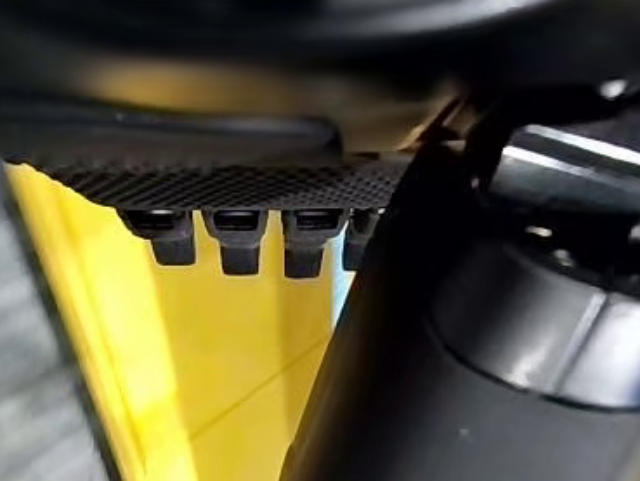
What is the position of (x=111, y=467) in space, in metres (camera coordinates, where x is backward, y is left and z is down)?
(-0.931, 0.398, 0.435)

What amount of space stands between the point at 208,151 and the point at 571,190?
39 millimetres

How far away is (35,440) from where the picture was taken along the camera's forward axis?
0.787 m

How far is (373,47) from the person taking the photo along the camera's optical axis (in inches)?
1.89

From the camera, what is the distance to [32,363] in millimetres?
750

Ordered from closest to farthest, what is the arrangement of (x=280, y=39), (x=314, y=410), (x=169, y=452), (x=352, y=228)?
(x=280, y=39) < (x=314, y=410) < (x=352, y=228) < (x=169, y=452)

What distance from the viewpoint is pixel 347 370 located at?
0.065 metres

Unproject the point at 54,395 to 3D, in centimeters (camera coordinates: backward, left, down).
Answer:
(-79.4, 42.8, 24.9)

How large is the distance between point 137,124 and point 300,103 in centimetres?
1.8

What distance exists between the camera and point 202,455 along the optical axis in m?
0.769

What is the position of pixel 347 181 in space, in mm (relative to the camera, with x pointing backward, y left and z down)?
(-87, -4, -9)

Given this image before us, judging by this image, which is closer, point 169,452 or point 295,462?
point 295,462

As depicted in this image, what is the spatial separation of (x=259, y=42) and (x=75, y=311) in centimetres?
57.9

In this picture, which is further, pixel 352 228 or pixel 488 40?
pixel 352 228

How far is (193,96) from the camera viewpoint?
0.053 metres

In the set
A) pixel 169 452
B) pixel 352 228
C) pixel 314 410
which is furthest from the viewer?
pixel 169 452

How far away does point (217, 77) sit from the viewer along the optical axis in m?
0.051

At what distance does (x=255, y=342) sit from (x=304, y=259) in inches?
26.90

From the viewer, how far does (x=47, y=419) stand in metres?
0.796

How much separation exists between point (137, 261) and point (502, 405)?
0.586 metres

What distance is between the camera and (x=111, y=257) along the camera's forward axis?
22.43 inches

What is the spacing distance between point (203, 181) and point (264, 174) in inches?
0.43

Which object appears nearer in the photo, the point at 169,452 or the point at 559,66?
the point at 559,66
